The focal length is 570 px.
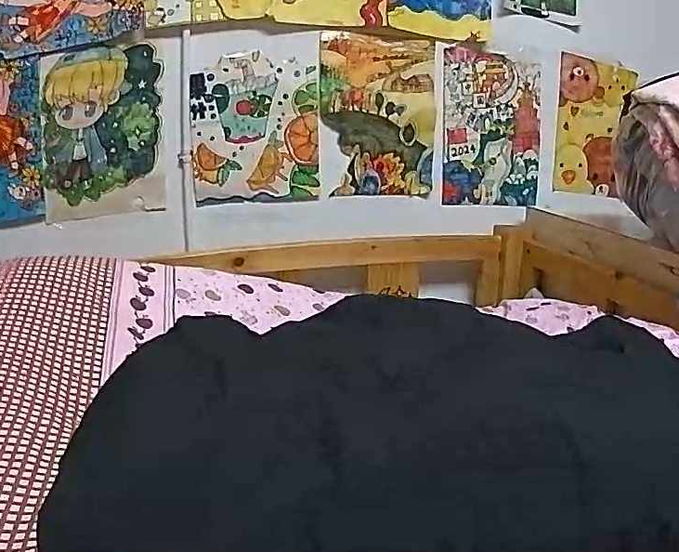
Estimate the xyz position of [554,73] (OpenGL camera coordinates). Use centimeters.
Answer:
(51.1, 52.7, -128.7)

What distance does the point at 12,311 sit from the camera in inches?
20.39

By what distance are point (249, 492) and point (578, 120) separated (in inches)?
54.11

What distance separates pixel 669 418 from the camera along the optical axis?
30.7 cm

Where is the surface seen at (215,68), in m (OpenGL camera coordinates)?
(-0.249, 0.432, -1.091)

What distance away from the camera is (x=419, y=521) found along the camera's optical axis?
0.23 m

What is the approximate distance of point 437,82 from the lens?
4.011 feet

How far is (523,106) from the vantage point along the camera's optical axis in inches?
50.69

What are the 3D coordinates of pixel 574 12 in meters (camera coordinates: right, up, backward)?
(0.564, 0.706, -1.259)

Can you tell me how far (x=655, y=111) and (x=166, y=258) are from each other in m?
0.91

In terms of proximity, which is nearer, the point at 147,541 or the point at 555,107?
the point at 147,541

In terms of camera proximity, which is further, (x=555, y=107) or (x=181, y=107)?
(x=555, y=107)

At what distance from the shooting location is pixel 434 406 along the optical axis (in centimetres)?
27.3

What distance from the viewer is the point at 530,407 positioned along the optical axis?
27.9 centimetres

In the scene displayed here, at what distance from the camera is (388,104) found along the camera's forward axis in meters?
1.21

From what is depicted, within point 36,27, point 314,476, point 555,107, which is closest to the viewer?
point 314,476

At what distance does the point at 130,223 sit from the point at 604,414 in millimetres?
1022

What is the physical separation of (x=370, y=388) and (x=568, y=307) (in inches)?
24.61

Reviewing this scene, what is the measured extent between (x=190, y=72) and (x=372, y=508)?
105.0cm

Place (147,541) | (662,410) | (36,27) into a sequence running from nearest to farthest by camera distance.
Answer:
1. (147,541)
2. (662,410)
3. (36,27)

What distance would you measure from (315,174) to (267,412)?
0.97 meters

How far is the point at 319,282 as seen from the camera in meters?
1.21

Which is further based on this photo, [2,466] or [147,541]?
[2,466]
